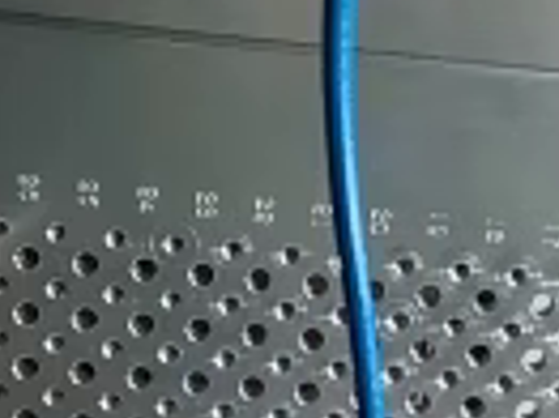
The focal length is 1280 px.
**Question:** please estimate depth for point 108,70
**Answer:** 439 millimeters.

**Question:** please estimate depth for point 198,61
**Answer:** 437 millimeters.

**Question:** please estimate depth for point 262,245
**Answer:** 447 millimeters.

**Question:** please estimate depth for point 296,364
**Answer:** 454 millimeters.

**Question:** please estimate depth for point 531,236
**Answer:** 439 millimeters.

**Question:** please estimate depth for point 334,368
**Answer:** 457 millimeters.

